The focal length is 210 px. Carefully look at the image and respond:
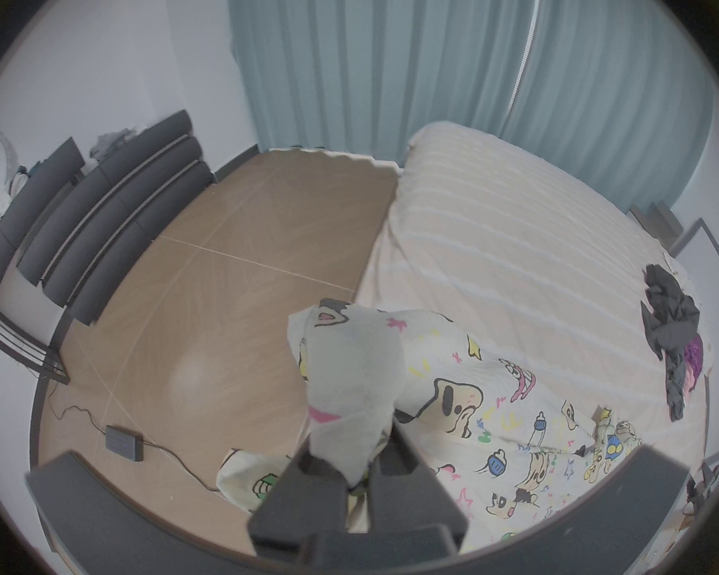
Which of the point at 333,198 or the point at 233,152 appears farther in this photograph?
the point at 233,152

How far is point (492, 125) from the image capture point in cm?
85.0

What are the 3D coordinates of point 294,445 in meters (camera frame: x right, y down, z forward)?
(-0.180, 0.444, 0.478)

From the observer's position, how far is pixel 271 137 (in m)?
1.354

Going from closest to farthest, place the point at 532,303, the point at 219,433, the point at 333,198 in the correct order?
the point at 532,303 → the point at 219,433 → the point at 333,198

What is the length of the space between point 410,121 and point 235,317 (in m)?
1.397

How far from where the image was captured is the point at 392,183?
119.8cm

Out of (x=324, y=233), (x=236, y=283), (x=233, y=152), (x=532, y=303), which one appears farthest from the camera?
(x=233, y=152)

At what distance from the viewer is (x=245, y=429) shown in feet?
1.594

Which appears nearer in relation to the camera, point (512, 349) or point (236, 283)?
point (512, 349)

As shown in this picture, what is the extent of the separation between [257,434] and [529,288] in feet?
2.420

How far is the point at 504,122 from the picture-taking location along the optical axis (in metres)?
0.795

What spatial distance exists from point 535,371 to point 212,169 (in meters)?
1.813

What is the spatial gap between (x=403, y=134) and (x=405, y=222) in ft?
3.881

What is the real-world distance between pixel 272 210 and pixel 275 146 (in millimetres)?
885

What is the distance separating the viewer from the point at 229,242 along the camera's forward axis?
882mm

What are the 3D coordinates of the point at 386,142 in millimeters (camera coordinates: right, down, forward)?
(183, -979, 1216)

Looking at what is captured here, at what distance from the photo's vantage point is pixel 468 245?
0.313 metres

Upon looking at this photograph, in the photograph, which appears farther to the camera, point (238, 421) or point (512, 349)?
point (238, 421)

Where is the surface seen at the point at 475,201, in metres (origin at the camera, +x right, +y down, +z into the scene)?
(0.247, -0.183, 0.388)

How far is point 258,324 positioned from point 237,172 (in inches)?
51.51

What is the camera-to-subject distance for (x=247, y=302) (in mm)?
713

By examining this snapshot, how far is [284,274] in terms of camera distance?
0.790 metres
